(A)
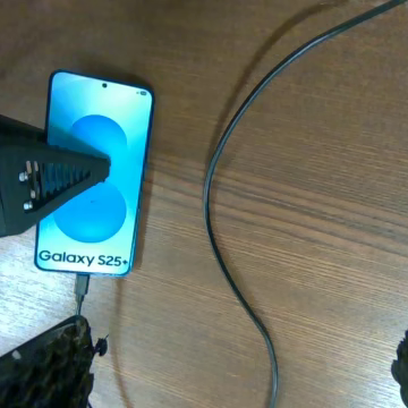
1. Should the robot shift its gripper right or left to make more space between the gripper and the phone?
Right
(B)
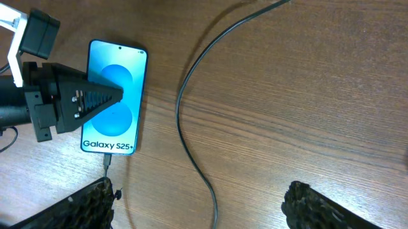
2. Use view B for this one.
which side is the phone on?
Left
